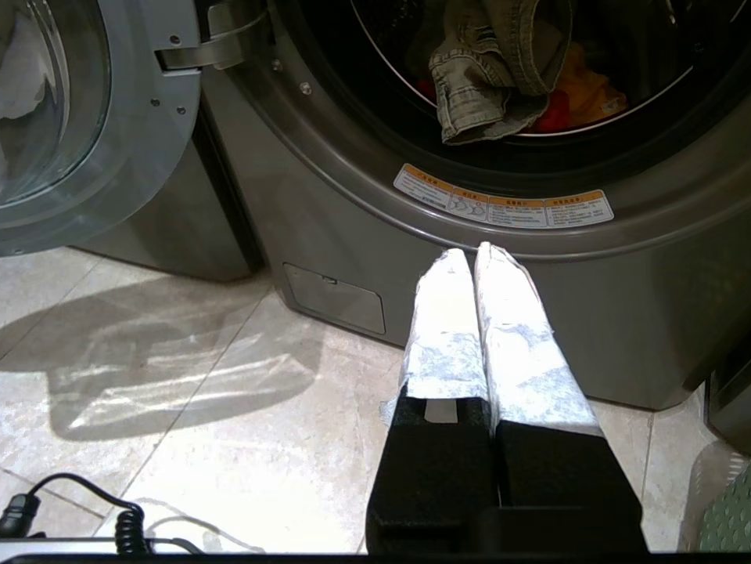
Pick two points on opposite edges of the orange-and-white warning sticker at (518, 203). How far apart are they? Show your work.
Physical size ≈ 23.9 cm
Edge pixels: (394, 186), (613, 216)
Size in the image = √((613 - 394)² + (216 - 186)²) = 221 px
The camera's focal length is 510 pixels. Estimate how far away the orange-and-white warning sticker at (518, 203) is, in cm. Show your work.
Distance from the camera = focal length × physical size / size in the image = 510 × 23.9 / 221 = 55.2 cm
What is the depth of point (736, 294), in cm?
52.3
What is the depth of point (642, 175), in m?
0.479
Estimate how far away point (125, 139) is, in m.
0.474
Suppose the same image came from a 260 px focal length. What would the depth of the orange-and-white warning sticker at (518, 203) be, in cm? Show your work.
Distance from the camera = focal length × physical size / size in the image = 260 × 23.9 / 221 = 28.1 cm
